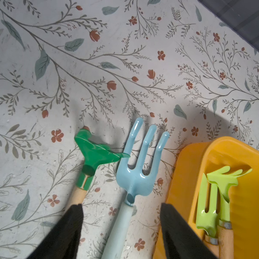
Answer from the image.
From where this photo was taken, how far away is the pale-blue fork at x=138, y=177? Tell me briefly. 22.3 centimetres.
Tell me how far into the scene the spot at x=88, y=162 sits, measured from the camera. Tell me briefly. 19.9 centimetres.
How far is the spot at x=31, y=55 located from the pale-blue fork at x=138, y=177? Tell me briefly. About 21.9 centimetres, straight-line.
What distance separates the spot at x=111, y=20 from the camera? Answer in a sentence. The camera is 22.8 centimetres from the spot at x=111, y=20.
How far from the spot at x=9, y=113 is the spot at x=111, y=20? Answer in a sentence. I get 19.5 centimetres.
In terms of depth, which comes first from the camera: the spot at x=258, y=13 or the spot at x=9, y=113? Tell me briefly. The spot at x=9, y=113, it seems.
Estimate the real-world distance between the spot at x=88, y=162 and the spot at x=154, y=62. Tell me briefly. About 18.9 centimetres, straight-line.
